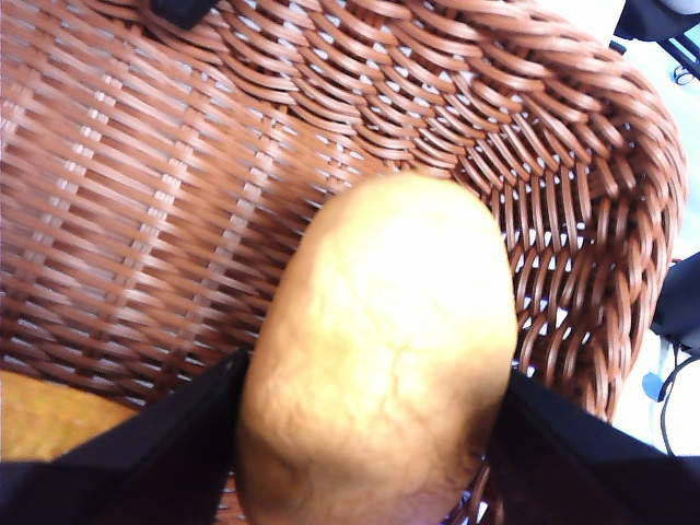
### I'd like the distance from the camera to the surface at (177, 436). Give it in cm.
around 9.1 centimeters

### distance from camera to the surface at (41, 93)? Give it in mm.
around 171 millimeters

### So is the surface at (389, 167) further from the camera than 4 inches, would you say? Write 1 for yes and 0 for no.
1

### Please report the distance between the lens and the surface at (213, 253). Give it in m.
around 0.191 meters

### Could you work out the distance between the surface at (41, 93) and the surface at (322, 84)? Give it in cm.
around 9.8 centimeters

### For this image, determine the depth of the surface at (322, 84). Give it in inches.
around 7.6 inches

